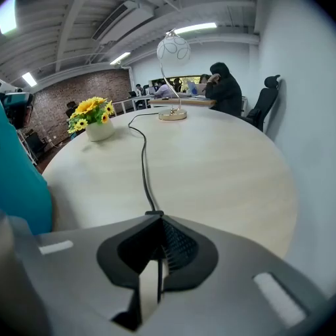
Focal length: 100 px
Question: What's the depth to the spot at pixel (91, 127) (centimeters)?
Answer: About 30.1 centimeters.

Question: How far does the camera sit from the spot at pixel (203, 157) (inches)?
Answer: About 8.5 inches.

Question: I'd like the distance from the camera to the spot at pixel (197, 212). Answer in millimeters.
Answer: About 130 millimeters.

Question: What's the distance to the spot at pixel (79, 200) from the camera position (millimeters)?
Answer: About 145 millimeters.

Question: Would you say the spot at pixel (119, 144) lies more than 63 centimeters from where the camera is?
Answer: No.

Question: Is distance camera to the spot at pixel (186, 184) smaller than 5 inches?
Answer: No.

